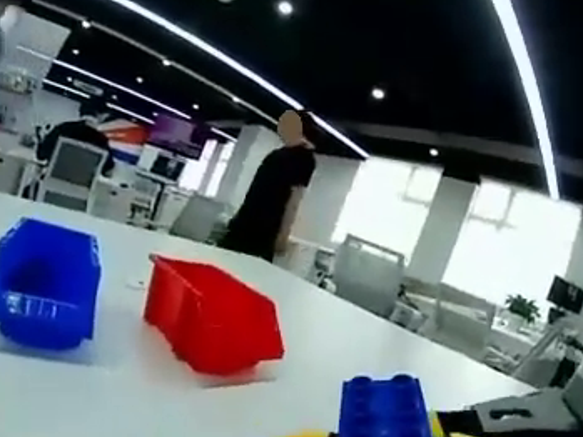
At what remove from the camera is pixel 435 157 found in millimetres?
4987

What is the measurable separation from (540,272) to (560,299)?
0.501m

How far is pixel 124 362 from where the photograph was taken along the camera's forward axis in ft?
0.965

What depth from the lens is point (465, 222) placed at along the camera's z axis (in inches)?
179.32

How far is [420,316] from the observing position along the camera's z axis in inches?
80.04

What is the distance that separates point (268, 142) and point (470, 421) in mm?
5497

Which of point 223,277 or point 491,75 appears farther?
point 491,75

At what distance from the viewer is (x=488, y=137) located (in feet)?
12.592

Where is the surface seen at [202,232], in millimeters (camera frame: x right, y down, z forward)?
(-761, 102, 2964)

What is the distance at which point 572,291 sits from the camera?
3.262 meters

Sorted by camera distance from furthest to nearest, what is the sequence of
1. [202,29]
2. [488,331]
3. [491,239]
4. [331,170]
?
[331,170] > [491,239] > [202,29] > [488,331]

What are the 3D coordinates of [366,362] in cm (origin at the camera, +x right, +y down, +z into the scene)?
(11.8, 23.6, 53.4)

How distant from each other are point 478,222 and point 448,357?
4338 millimetres

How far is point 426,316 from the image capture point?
2.059 m

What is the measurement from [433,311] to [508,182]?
3333mm

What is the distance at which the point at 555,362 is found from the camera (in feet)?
5.740

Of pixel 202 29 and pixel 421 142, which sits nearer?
pixel 202 29

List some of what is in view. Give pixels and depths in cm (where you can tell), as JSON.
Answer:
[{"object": "blue studded block", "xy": [386, 432], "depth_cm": 9.7}, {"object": "white table", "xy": [19, 429]}]
